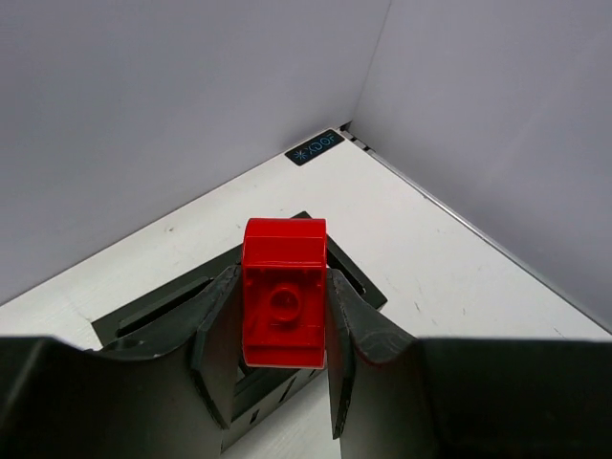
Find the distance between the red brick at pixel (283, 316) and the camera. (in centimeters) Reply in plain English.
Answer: The depth of the red brick at pixel (283, 316) is 13.7 centimeters.
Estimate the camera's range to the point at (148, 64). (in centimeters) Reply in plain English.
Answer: The estimated depth of the point at (148, 64) from the camera is 31.7 centimeters.
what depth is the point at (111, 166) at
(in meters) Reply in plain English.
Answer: The point at (111, 166) has a depth from the camera of 0.359 meters.
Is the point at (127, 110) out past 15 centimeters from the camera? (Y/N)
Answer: Y.
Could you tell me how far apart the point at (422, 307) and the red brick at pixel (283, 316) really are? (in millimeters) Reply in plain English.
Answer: Taking depth into account, the point at (422, 307) and the red brick at pixel (283, 316) are 353 millimeters apart.
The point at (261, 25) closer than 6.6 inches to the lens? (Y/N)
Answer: N.
